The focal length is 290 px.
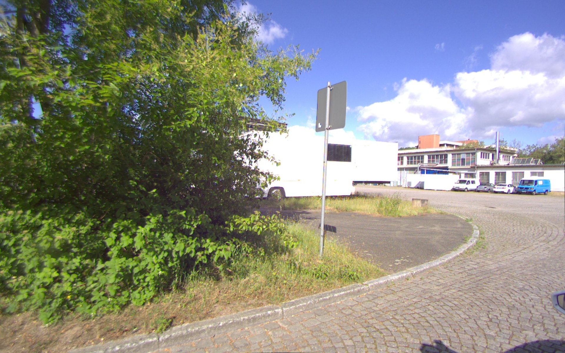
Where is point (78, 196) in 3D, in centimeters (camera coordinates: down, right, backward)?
(21, -250, -351)

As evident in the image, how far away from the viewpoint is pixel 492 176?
4928 cm

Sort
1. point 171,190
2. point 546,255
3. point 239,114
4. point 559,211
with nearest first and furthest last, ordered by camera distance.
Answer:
point 239,114
point 171,190
point 546,255
point 559,211

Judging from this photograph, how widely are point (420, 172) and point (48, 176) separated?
6122cm

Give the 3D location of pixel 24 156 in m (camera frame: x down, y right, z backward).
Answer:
(-0.20, -2.44, -2.71)

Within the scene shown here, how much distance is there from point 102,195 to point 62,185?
67cm

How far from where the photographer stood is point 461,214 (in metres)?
13.6

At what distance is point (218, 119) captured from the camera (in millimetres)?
3520

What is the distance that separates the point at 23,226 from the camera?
3424mm

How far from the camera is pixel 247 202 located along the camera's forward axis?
6063mm

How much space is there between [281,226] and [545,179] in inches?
2017

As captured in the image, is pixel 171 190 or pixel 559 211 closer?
pixel 171 190

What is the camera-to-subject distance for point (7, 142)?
2.61 m

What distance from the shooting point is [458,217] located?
37.0 feet

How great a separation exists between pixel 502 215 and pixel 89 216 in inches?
634

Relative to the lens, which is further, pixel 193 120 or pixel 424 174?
pixel 424 174

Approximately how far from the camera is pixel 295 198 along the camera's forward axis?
49.0ft

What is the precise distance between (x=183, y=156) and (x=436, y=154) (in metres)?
64.0

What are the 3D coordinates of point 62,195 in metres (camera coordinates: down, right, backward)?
(0.21, -2.84, -3.71)

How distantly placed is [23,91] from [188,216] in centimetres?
202

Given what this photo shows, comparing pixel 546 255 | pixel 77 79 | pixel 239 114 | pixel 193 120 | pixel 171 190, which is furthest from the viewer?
pixel 546 255

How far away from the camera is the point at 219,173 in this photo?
3.90 m
